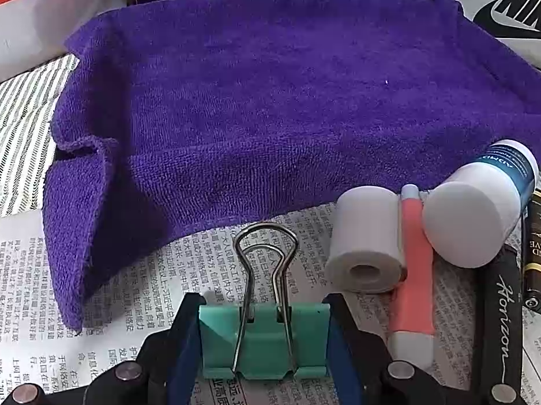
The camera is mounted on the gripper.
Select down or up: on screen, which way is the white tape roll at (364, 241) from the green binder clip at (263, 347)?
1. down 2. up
2
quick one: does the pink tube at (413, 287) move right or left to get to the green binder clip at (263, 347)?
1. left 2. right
1
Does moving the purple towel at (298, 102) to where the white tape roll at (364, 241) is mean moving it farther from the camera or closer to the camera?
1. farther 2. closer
2
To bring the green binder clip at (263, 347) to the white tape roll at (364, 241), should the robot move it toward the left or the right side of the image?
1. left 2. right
2
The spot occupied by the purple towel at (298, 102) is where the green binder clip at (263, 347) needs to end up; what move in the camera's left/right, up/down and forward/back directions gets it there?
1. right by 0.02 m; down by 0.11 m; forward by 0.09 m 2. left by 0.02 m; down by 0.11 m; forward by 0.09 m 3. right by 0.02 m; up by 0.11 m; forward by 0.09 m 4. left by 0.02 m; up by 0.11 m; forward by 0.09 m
3
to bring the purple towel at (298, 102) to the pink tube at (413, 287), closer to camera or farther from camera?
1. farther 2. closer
2
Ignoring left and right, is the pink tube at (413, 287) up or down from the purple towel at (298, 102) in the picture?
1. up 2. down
2
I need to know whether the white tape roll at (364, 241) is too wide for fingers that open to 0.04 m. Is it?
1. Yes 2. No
2
